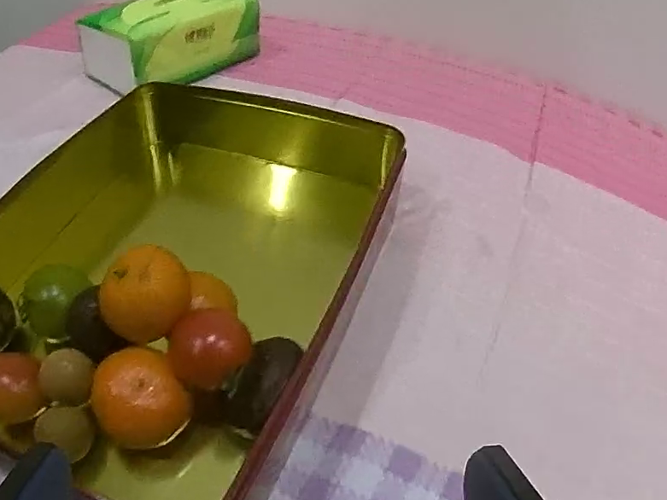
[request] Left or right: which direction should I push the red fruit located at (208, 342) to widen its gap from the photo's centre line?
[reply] left
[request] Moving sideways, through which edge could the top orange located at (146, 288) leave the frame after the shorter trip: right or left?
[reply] left
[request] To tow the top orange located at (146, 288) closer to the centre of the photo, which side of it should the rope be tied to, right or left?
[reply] right
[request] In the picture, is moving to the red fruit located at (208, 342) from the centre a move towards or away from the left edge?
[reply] towards
